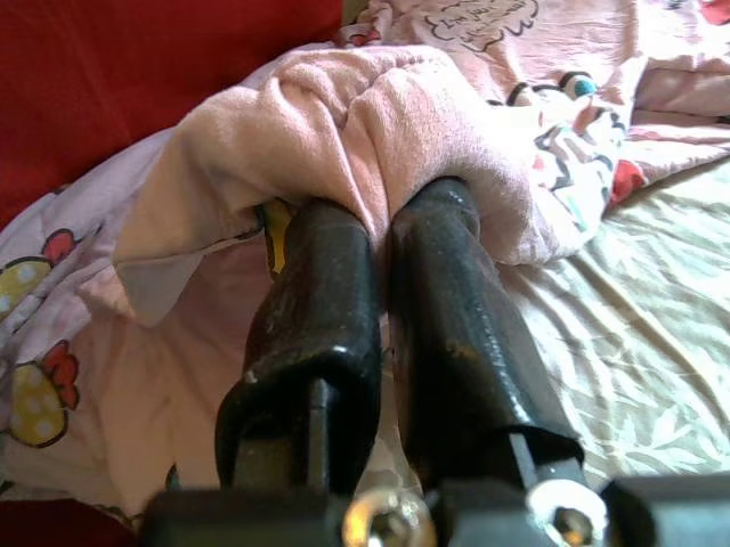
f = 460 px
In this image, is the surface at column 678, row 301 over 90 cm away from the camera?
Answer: no
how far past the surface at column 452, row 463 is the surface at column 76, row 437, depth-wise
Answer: Close to 27.1 cm.
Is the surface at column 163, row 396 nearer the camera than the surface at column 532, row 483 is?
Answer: no
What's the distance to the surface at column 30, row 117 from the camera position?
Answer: Looks like 36.1 cm.
